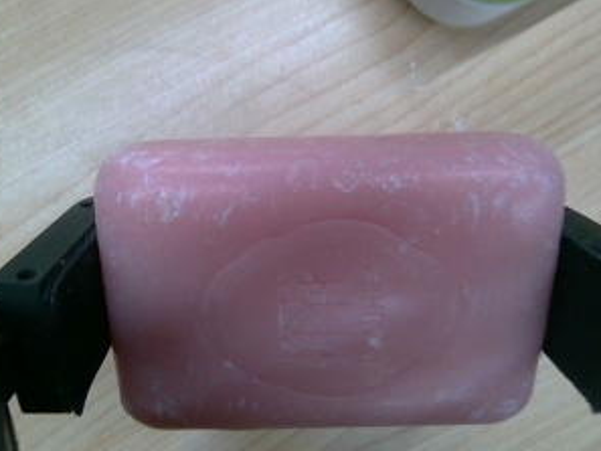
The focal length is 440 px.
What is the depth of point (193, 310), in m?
0.074
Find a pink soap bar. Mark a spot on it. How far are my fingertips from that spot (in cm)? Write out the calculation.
Where the fingertips would meet: at (306, 237), depth ≈ 11.4 cm
Pink soap bar: at (330, 263), depth ≈ 7.1 cm
Forward = object depth - fingertip depth = 7.1 - 11.4 = -4.3 cm
Right of the fingertips ≈ 0.0 cm
Down from the fingertips ≈ 0.1 cm
Distance = √(forward² + right² + down²) = √((-4.3)² + 0.0² + 0.1²) = 4.3 cm
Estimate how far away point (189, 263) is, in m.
0.072
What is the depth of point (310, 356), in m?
0.076
